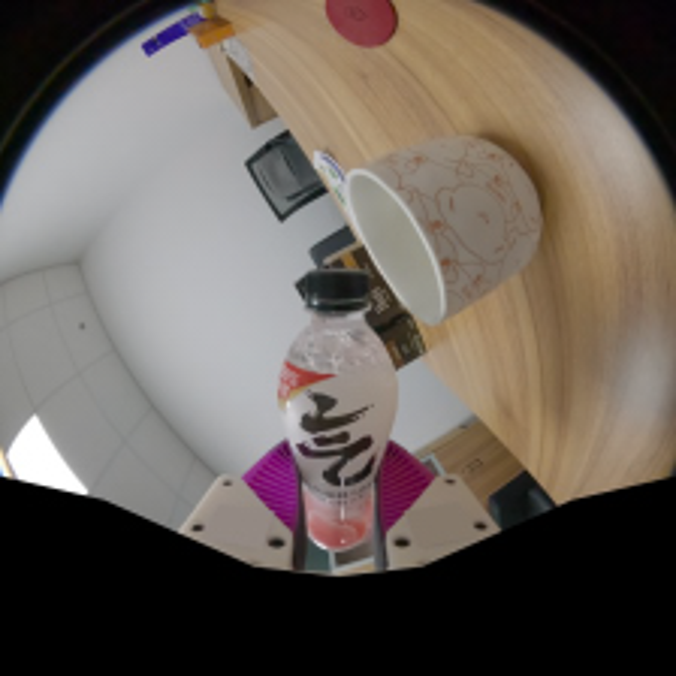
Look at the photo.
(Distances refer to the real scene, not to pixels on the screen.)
| Distance (the spot at 218,155, the spot at 185,282) | 3 ft |
| the spot at 173,258 ↔ the spot at 445,396 distance | 8 ft |
| the spot at 185,282 range from camera | 5 ft |
| the spot at 405,399 ↔ the spot at 306,212 distance | 5 ft |
| the spot at 173,258 range from camera | 5 ft |
